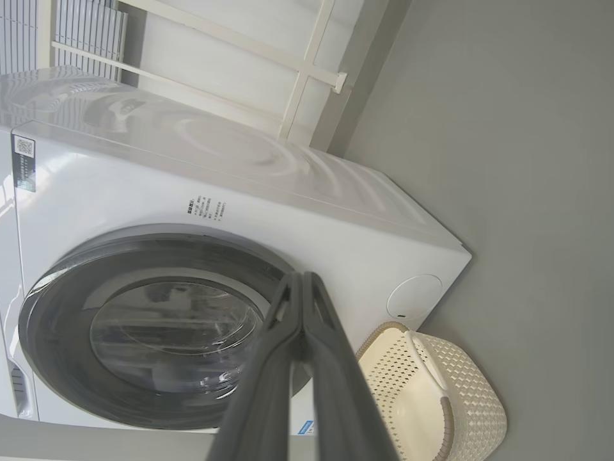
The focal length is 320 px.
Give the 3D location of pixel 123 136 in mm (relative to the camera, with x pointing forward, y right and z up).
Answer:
(402, -248, 126)

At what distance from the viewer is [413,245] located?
0.495 m

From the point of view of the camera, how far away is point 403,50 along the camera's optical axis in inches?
37.32

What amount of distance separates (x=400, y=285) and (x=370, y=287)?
2.09 inches

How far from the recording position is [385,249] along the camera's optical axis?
489 mm

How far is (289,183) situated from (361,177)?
0.836 ft

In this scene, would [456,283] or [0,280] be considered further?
[456,283]

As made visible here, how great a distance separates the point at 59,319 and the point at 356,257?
43.6 centimetres

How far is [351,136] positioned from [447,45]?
1.370 feet

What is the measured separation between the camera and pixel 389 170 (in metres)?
0.869

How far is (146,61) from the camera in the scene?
0.968 m

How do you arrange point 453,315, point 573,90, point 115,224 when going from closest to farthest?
point 115,224
point 573,90
point 453,315

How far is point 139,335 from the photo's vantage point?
509 millimetres

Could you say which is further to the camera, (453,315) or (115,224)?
(453,315)

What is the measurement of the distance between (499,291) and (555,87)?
324 mm

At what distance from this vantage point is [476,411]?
1.326 feet

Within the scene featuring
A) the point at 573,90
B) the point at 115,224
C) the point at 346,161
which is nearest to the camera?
the point at 115,224

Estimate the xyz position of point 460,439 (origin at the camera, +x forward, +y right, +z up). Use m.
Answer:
(0.372, 0.180, -0.247)

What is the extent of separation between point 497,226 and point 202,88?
3.182 ft

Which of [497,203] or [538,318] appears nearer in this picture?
[538,318]

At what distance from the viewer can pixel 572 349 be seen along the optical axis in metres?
0.392

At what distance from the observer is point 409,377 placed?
60.2 centimetres

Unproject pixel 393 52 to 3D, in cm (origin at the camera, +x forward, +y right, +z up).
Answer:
(101.1, 27.3, 57.4)
